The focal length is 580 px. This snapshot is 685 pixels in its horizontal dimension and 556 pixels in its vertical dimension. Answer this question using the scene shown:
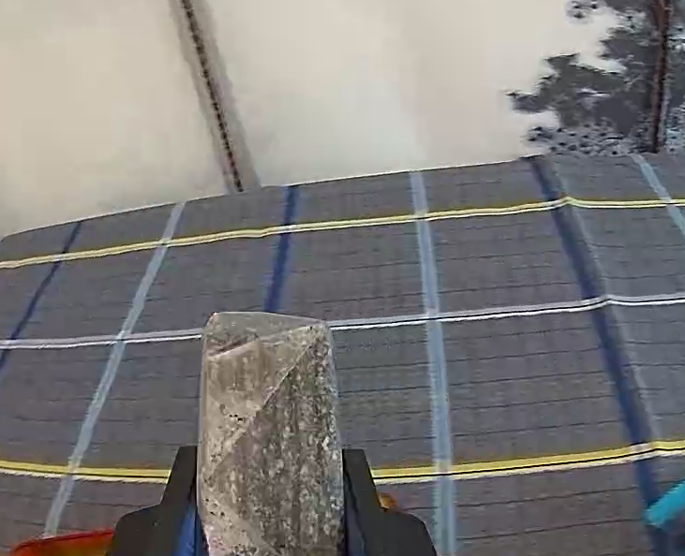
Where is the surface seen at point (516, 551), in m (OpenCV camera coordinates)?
(0.082, 0.122, 0.233)

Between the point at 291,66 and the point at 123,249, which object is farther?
the point at 291,66

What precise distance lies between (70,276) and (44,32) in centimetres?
30.3

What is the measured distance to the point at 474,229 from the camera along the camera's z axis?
41.8 cm

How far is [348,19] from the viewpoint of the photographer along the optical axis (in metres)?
0.544

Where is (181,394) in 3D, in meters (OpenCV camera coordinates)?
(-0.096, 0.070, 0.332)

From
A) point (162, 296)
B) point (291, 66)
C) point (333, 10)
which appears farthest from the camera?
point (291, 66)

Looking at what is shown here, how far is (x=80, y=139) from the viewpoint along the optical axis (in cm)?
62.5

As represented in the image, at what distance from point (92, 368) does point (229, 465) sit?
11.95 inches

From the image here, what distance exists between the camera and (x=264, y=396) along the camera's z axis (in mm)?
106

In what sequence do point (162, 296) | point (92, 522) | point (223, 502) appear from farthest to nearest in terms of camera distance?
1. point (162, 296)
2. point (92, 522)
3. point (223, 502)

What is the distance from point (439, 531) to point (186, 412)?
16.1 centimetres

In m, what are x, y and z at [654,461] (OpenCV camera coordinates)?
(0.162, 0.089, 0.253)

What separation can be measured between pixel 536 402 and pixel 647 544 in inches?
3.93

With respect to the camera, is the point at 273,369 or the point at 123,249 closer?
the point at 273,369

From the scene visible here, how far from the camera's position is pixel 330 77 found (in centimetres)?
58.6

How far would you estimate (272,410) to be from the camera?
104 millimetres

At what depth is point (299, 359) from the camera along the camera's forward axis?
11.1cm

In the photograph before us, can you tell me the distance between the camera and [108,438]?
1.027 ft

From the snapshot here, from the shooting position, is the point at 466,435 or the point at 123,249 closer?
the point at 466,435

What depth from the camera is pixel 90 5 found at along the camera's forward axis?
52.2 cm

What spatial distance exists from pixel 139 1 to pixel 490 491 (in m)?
0.548

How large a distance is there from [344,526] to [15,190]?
73.5cm
